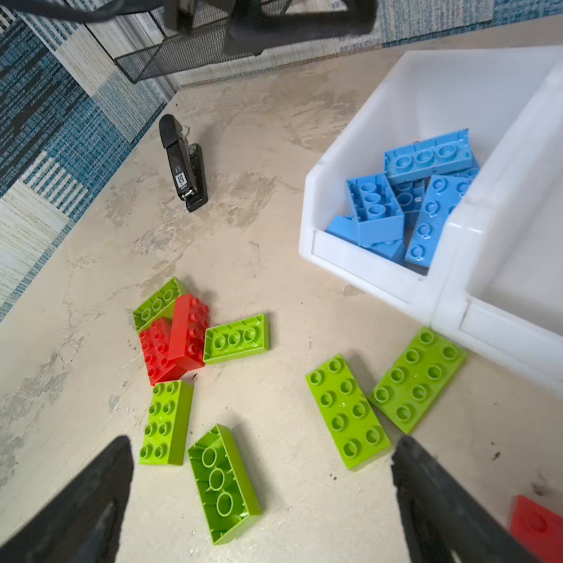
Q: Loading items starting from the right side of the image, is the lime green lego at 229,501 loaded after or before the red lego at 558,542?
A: After
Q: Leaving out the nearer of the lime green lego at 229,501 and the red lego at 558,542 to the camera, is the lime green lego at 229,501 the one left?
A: Yes
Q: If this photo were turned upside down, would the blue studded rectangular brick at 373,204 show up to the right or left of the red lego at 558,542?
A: Right
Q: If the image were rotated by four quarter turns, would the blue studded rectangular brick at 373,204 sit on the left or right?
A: Right
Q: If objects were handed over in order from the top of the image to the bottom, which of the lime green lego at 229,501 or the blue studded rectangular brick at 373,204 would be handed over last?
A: The lime green lego
